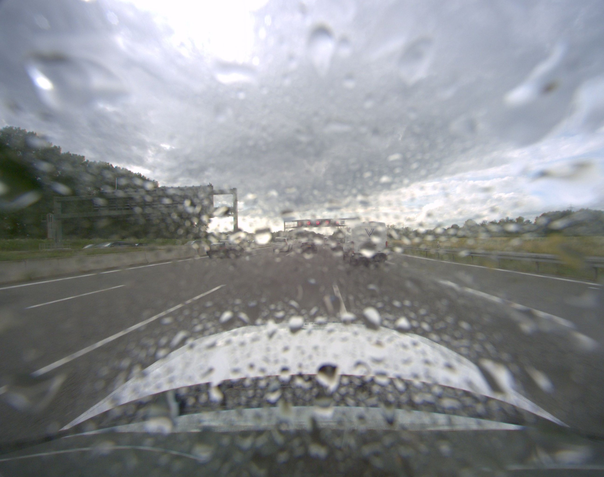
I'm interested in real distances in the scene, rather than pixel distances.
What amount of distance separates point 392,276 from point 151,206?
43.1 meters

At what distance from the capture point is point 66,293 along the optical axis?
670 centimetres

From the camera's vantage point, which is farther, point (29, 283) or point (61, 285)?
point (29, 283)

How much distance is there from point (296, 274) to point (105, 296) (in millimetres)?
6322

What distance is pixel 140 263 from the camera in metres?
14.5

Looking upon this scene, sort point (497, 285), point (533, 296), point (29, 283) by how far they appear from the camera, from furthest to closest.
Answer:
point (29, 283) > point (497, 285) > point (533, 296)

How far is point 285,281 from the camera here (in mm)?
8263

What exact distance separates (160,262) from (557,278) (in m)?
21.1

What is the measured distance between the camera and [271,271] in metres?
10.7

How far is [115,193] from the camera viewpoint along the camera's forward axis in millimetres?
39201

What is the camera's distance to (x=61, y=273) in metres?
10.1

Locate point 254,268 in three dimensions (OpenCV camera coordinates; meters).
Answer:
(-2.73, 1.64, 11.98)

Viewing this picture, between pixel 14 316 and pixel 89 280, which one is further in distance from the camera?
pixel 89 280

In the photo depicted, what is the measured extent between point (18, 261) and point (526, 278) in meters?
19.6

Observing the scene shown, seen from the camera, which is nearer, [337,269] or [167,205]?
[337,269]

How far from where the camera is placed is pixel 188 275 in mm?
10015

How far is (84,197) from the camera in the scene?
38.4 meters

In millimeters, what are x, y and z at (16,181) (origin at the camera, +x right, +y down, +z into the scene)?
(-75819, -14308, 59109)

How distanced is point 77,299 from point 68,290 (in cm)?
166

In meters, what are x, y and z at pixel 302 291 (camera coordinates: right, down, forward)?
(-0.10, 1.58, 6.66)

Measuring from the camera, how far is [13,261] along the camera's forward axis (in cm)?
883

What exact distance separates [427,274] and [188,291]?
9035mm

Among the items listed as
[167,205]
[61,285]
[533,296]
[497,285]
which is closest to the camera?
[533,296]
